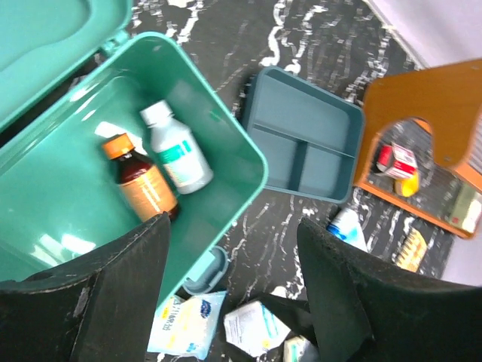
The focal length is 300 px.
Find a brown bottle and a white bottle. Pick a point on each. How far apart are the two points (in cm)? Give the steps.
Brown bottle: pixel (147, 192), depth ~ 29.2 cm
White bottle: pixel (173, 142), depth ~ 30.1 cm
Gap across the image ~ 5.6 cm
Depth gap = 30.1 - 29.2 = 0.9 cm
Distance = sqrt(gap across the image**2 + depth gap**2) = sqrt(5.6**2 + 0.9**2) = 5.7 cm
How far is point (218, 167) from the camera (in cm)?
32.4
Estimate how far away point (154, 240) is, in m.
0.123
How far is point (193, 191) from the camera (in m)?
0.344
